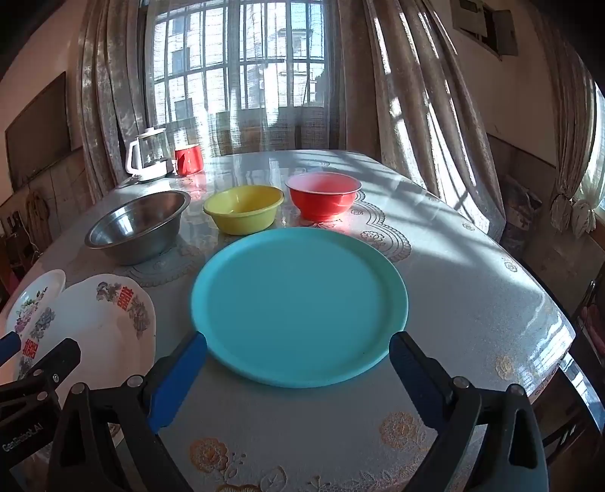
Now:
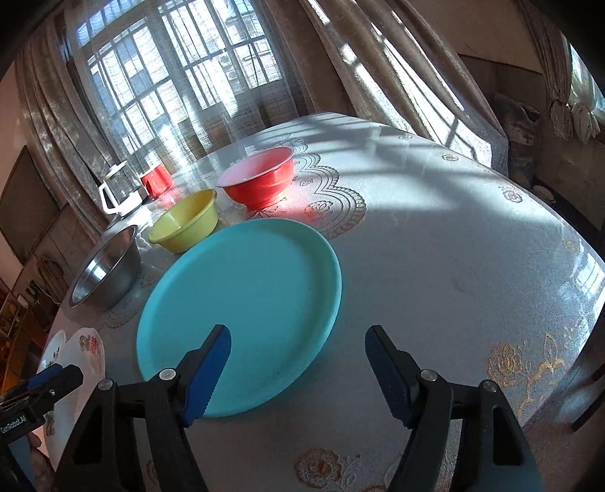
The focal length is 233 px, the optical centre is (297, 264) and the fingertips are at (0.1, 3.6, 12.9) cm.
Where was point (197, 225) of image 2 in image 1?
[262, 215]
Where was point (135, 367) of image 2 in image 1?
[185, 326]
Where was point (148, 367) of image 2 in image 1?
[204, 328]
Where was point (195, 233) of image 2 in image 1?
[256, 222]
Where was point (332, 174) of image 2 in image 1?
[379, 213]
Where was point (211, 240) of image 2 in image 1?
[277, 234]
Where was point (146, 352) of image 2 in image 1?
[201, 315]
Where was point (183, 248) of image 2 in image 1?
[239, 232]
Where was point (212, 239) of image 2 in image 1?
[278, 233]
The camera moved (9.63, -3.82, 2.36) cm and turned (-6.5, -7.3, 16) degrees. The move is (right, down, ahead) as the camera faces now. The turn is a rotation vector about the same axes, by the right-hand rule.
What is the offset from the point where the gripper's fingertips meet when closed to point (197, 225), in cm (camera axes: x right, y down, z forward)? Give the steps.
In image 1: (262, 215)
Lens distortion: too large to triangulate
Estimated depth ≈ 26.4 cm
Right of the camera ≈ -12.3 cm
Down from the camera ≈ -4.8 cm
From the fingertips = (right, down, depth) − fingertips = (-12.3, -4.8, 26.4) − (0.1, 3.6, 12.9) = (-12.4, -8.4, 13.5) cm
Is that point where the fingertips would close? no
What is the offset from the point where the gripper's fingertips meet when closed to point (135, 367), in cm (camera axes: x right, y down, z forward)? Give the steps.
In image 1: (185, 326)
Lens distortion: too large to triangulate
Estimated depth ≈ 17.5 cm
Right of the camera ≈ -16.2 cm
Down from the camera ≈ 10.4 cm
From the fingertips = (right, down, depth) − fingertips = (-16.2, 10.4, 17.5) − (0.1, 3.6, 12.9) = (-16.3, 6.8, 4.6) cm
Is that point where the fingertips would close? no
